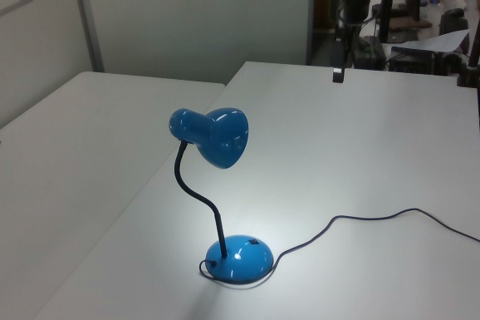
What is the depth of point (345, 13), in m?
0.950
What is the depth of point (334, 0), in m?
0.950
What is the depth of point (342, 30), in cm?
97.1
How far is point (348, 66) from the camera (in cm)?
108.8
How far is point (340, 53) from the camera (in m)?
0.971
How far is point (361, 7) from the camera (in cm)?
94.3
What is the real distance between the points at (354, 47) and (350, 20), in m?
0.109
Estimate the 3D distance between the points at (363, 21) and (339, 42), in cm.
6.4
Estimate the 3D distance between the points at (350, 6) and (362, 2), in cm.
2.4
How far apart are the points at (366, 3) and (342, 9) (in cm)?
4.5
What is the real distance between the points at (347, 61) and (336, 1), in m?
0.165
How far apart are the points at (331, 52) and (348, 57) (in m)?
0.117
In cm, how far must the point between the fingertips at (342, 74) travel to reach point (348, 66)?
3.5
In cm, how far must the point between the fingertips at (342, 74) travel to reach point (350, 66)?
3.5
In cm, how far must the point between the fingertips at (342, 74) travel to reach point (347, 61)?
3.7
